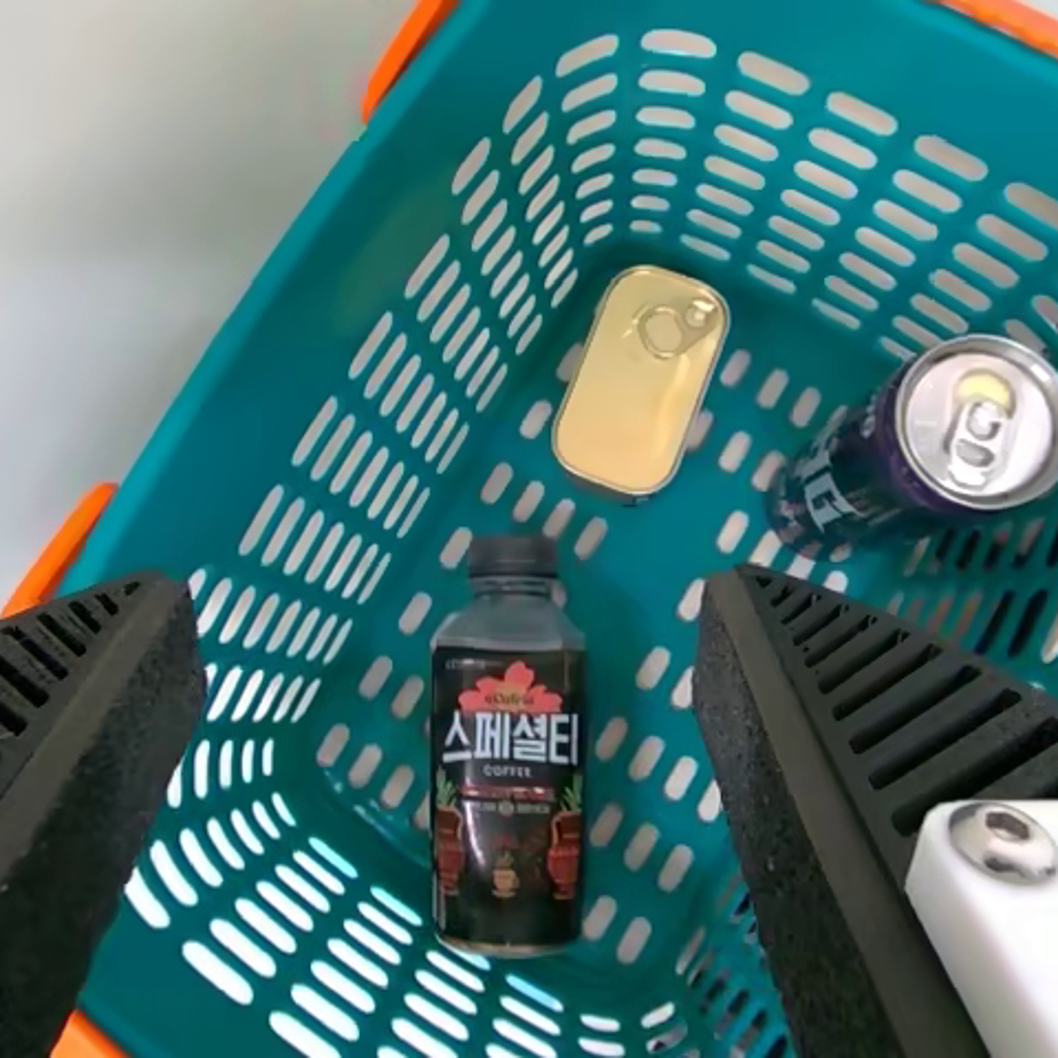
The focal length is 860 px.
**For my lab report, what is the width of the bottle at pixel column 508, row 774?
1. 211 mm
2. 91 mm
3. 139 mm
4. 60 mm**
4

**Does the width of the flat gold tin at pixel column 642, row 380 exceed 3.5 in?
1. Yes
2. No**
2

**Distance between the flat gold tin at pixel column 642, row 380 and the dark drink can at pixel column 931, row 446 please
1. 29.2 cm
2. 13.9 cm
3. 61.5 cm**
2

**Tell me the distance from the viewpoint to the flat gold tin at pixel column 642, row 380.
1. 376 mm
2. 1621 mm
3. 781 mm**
1

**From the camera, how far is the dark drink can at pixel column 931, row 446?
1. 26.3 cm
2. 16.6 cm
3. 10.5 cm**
1

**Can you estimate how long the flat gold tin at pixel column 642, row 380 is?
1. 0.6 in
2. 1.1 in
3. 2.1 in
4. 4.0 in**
4

